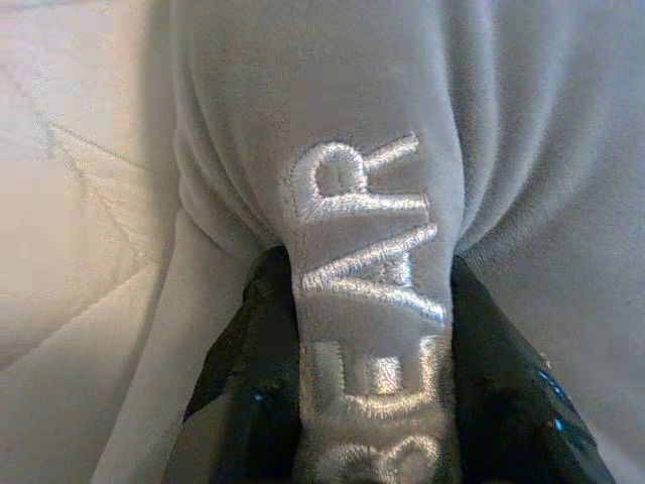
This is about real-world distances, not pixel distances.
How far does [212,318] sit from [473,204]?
2.66 inches

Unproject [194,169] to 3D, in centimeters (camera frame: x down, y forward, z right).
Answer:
(-1.9, 10.2, -3.2)

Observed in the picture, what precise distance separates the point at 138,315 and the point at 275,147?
0.213 ft

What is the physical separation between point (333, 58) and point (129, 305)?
8.1cm

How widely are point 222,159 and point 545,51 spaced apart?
70mm

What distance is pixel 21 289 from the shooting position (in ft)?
0.323

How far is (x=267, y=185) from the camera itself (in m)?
0.074

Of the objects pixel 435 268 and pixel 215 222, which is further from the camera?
pixel 215 222

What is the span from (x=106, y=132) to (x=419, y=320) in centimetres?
11.3

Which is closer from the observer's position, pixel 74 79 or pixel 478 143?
pixel 478 143

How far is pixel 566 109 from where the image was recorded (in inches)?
3.37

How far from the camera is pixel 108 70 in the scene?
0.135 m

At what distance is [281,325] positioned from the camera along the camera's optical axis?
0.217 ft

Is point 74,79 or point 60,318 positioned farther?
point 74,79

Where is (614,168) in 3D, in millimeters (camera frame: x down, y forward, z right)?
(-17, 89, 64)

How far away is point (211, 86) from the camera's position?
8.2 centimetres

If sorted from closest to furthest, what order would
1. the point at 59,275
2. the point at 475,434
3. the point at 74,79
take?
1. the point at 475,434
2. the point at 59,275
3. the point at 74,79

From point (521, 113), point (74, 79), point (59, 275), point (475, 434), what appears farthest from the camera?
point (74, 79)

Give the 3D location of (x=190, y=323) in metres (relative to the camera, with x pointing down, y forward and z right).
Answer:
(0.020, 0.105, -0.034)

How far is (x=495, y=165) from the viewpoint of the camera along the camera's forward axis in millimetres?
83

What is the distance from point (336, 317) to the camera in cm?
6.4

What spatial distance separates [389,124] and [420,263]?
24 millimetres

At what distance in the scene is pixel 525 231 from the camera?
9.1 centimetres
